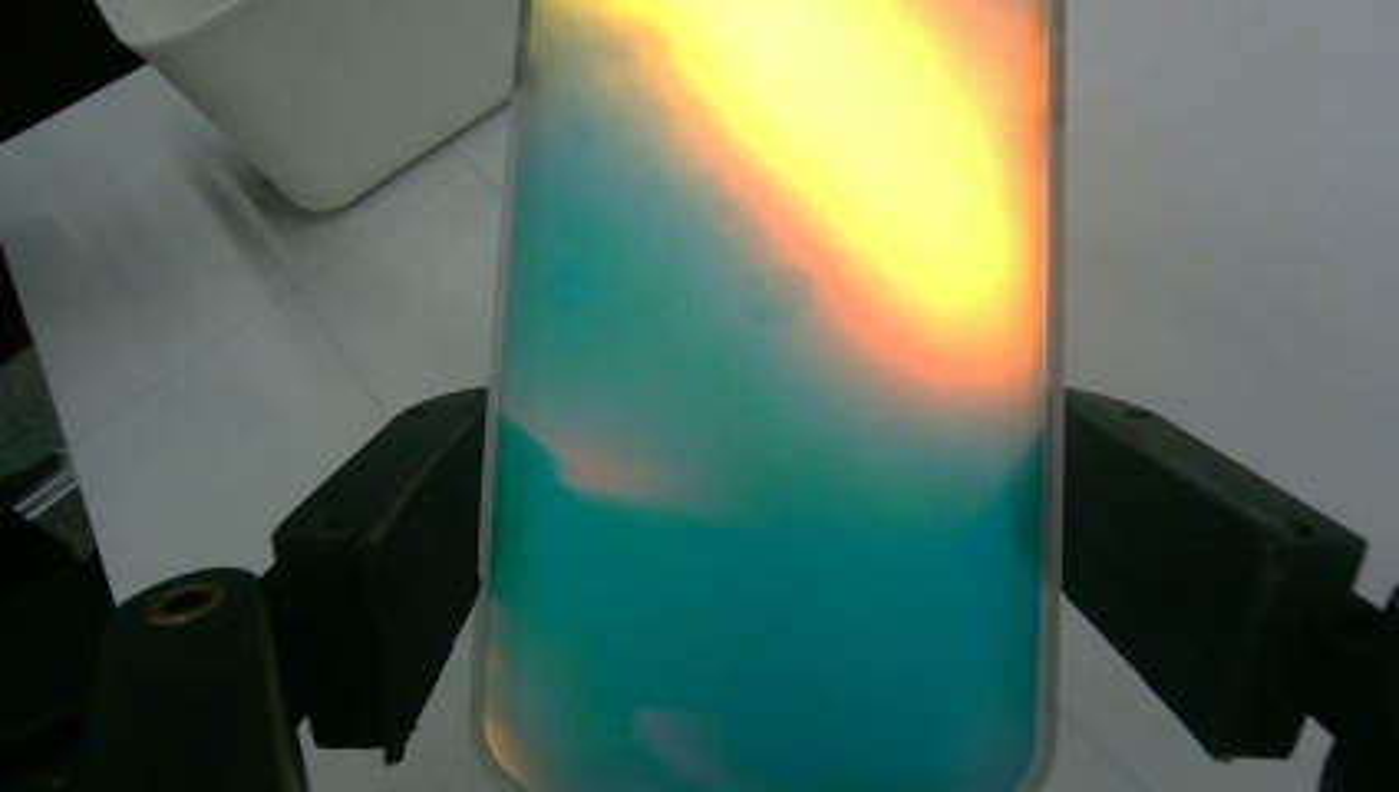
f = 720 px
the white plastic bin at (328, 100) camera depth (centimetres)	28.1
